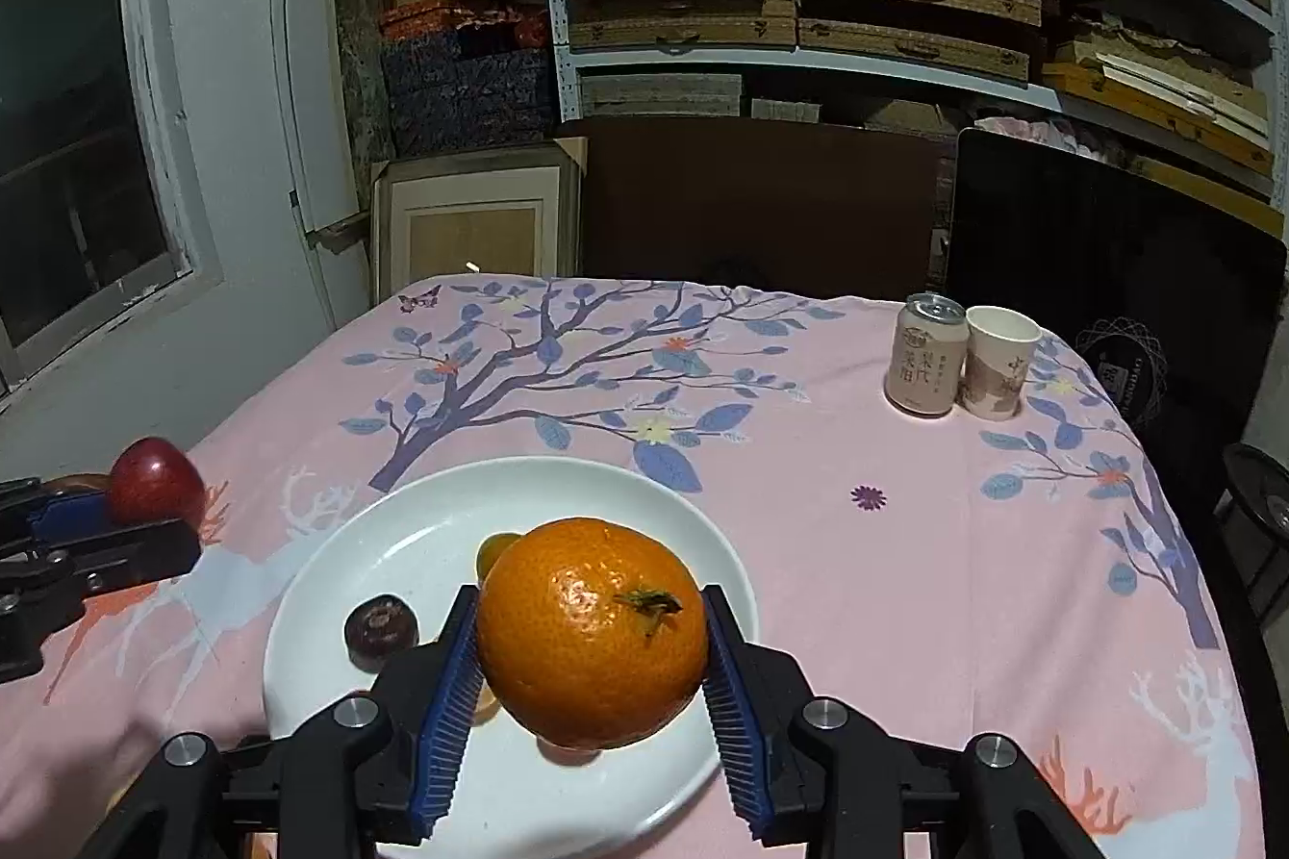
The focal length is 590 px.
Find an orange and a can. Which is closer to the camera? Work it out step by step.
Orange: pixel (593, 631), depth ~ 9.6 cm
Can: pixel (929, 357), depth ~ 42.0 cm
Comparison: 9.6 < 42.0
Closer to the camera: orange
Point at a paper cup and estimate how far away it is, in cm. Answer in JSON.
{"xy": [999, 360], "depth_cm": 40.1}
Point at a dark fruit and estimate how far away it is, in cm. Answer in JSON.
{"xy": [381, 631], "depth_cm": 29.0}
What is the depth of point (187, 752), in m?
0.062
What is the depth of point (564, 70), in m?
1.248
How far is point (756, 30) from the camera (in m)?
1.019
